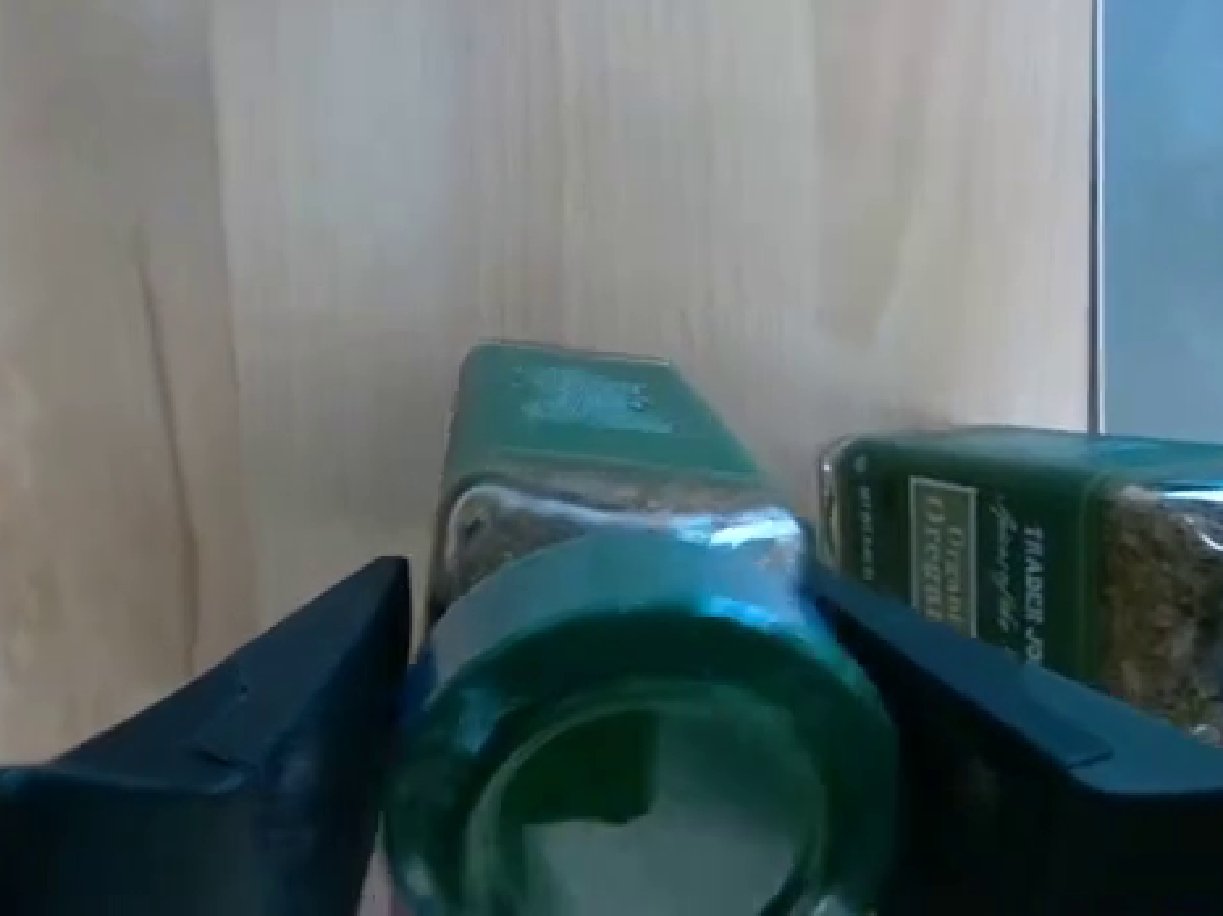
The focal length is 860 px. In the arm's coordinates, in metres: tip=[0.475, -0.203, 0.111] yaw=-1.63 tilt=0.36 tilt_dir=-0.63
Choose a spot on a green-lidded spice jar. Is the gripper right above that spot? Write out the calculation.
Green-lidded spice jar: pixel (649, 762)
Spot straight below the gripper: (598, 592)
Gap right in the image ≈ -0.007 m, ignoring height (the point only appears right of the landing spot because of the viewpoint)
Gap up in the image ≈ -0.006 m
Image right, in the arm's axes = (cos(yaw), sin(yaw)) = (cos(-1.63), sin(-1.63)) = (-0.059, -0.998)
Image up, in the arm's axes = (-sin(yaw), cos(yaw)) = (0.998, -0.059)
Move = gap right × image right + gap up × image up = -0.007 × (-0.059, -0.998) + (-0.006) × (0.998, -0.059) = (-0.006, 0.007) m
Target = tip + move = (0.475, -0.203) + (-0.006, 0.007) = (0.469, -0.196) m
Distance to move = √((-0.006)² + 0.007²) = 0.009 m
Lined up (within 0.02 m)? 0.009 < 0.02, so yes
